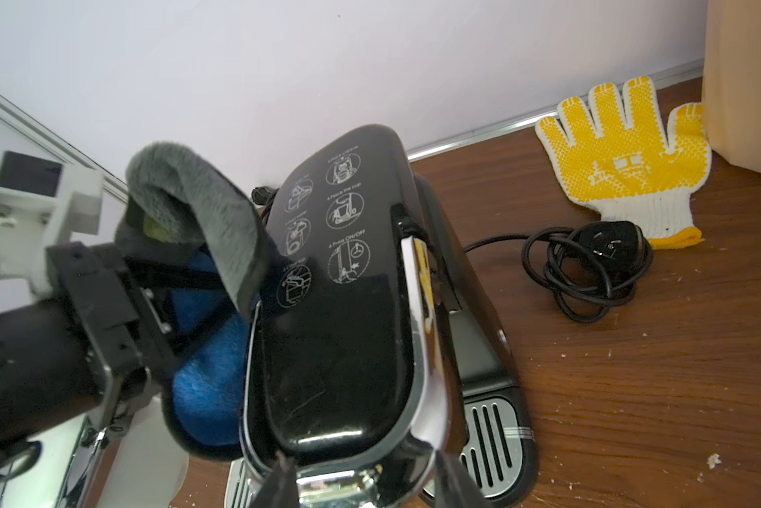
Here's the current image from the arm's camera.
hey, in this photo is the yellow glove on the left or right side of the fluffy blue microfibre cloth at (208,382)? right
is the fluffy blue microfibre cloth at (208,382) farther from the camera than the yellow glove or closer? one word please closer
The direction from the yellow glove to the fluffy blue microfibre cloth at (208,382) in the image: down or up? down
